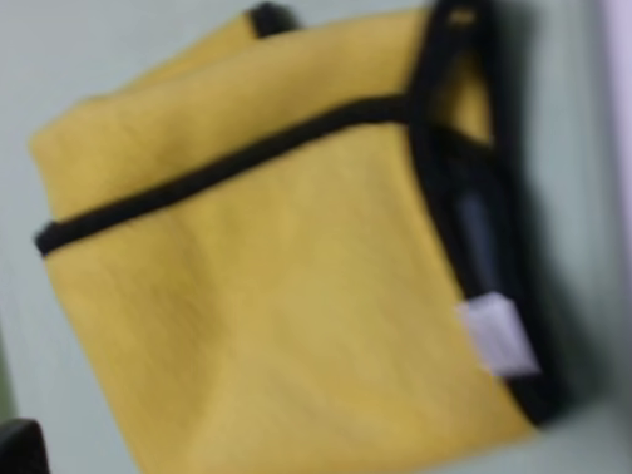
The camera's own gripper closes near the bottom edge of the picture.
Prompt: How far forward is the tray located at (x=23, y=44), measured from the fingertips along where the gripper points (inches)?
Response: About 8.9 inches, forward only.

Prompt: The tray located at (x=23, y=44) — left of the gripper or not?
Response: Yes

